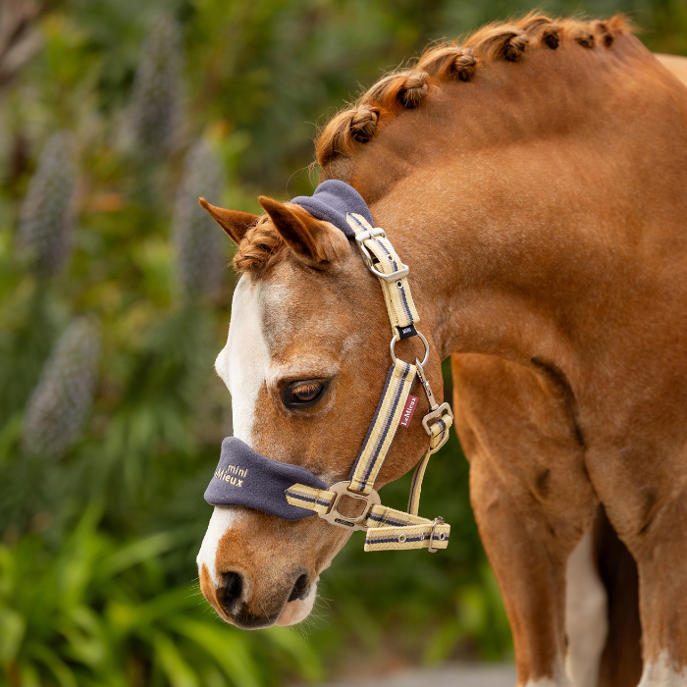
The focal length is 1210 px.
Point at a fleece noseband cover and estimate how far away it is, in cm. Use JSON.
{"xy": [256, 481], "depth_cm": 123.4}
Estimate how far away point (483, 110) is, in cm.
133.2
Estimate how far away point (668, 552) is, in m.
1.389
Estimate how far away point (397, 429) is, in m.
1.278
